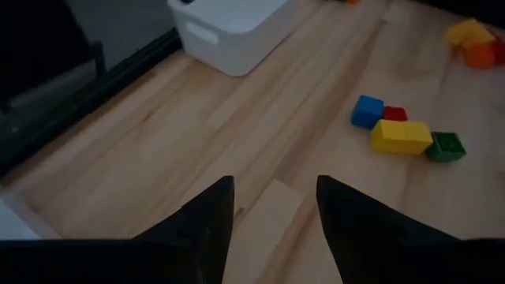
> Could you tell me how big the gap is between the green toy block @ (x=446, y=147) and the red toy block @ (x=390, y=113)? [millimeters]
33
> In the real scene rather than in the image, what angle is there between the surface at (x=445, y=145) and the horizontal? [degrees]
2
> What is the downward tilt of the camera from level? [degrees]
56
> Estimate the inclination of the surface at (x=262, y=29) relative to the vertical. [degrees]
6
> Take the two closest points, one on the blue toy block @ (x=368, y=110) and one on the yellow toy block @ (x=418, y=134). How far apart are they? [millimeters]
27
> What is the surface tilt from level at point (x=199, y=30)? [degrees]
89
